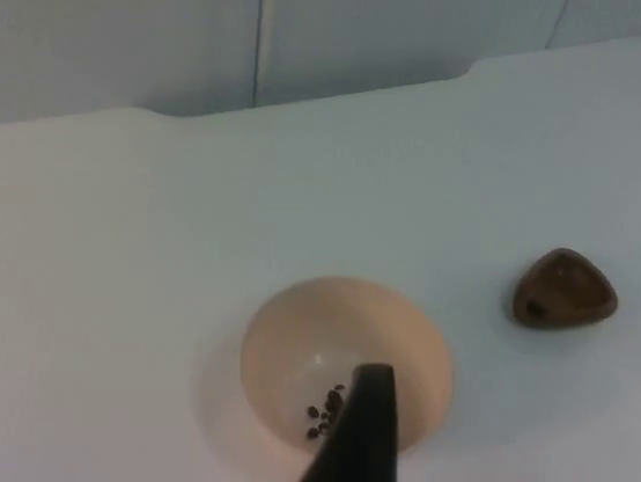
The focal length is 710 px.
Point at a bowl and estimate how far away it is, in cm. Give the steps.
Location: (323, 326)
Opposite edges: (241, 365), (451, 363)
Size in the image = √((451 - 241)² + (365 - 363)²) = 210 px
Actual size ≈ 14.3 cm
Distance = focal length × actual size / size in the image = 710 × 14.3 / 210 = 48.3 cm
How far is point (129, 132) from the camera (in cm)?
69.9
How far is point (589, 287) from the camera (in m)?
0.630
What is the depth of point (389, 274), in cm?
62.5
